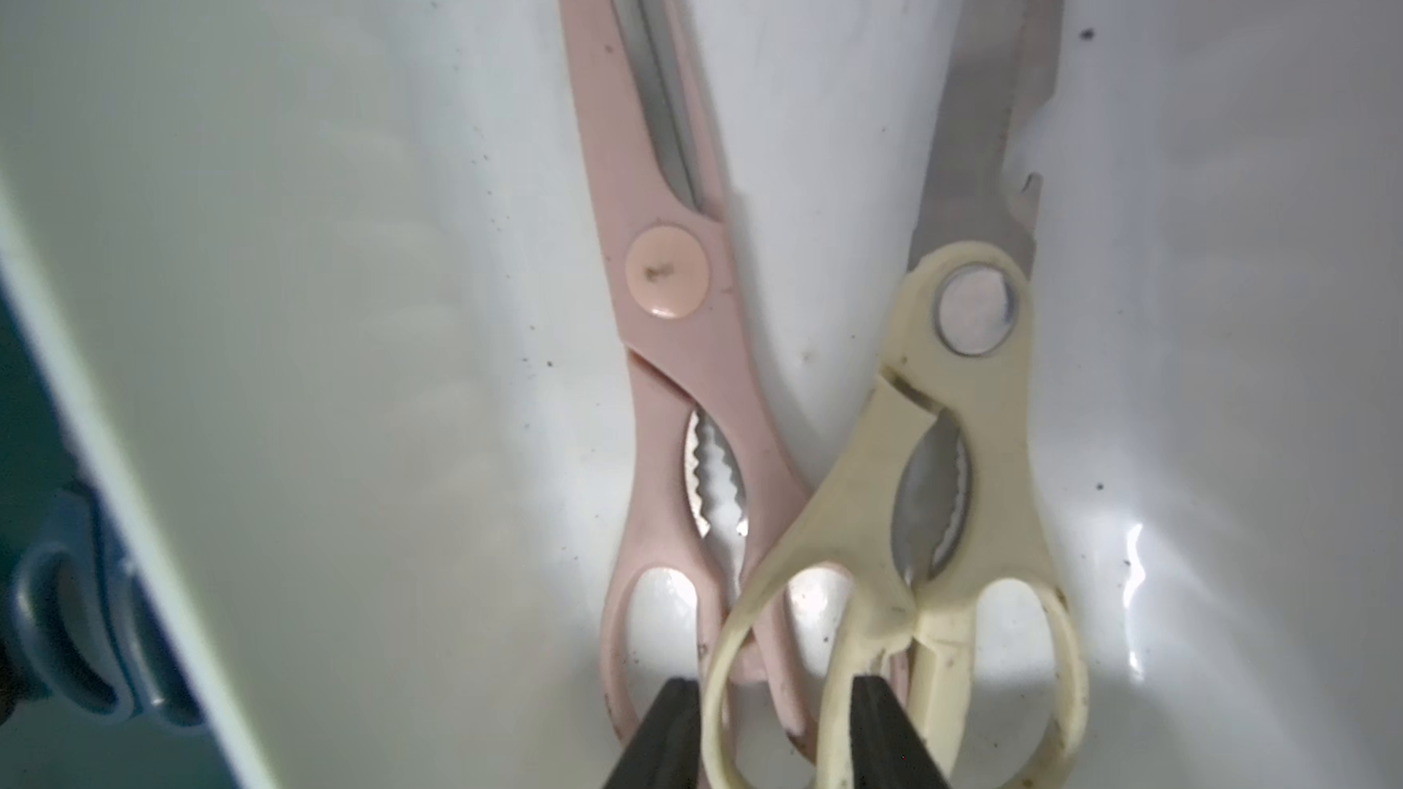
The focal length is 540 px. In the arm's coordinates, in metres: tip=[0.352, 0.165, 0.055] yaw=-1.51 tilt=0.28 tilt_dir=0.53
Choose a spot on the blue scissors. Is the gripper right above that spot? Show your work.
Blue scissors: pixel (120, 679)
Spot straight below the gripper: (791, 613)
Error right in the image ≈ -0.203 m
Error up in the image ≈ -0.041 m
Image right, in the arm's axes = (cos(yaw), sin(yaw)) = (cos(-1.51), sin(-1.51)) = (0.061, -0.998)
Image up, in the arm's axes = (-sin(yaw), cos(yaw)) = (0.998, 0.061)
Move = error right × image right + error up × image up = -0.203 × (0.061, -0.998) + (-0.041) × (0.998, 0.061) = (-0.053, 0.200) m
New position = tip + move = (0.352, 0.165) + (-0.053, 0.200) = (0.299, 0.365) m
Length of the move = √((-0.053)² + 0.200²) = 0.207 m
Lined up (within 0.02 m)? 0.207 ≥ 0.02, so no
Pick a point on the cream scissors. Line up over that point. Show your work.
Cream scissors: pixel (955, 355)
Spot straight below the gripper: (791, 613)
Error right in the image ≈ 0.029 m
Error up in the image ≈ 0.058 m
Image right, in the arm's axes = (cos(yaw), sin(yaw)) = (cos(-1.51), sin(-1.51)) = (0.061, -0.998)
Image up, in the arm's axes = (-sin(yaw), cos(yaw)) = (0.998, 0.061)
Move = error right × image right + error up × image up = 0.029 × (0.061, -0.998) + 0.058 × (0.998, 0.061) = (0.060, -0.025) m
New position = tip + move = (0.352, 0.165) + (0.060, -0.025) = (0.412, 0.140) m
Length of the move = √(0.060² + (-0.025)²) = 0.065 m
Lined up to begin with (within 0.02 m)? 0.065 ≥ 0.02, so no
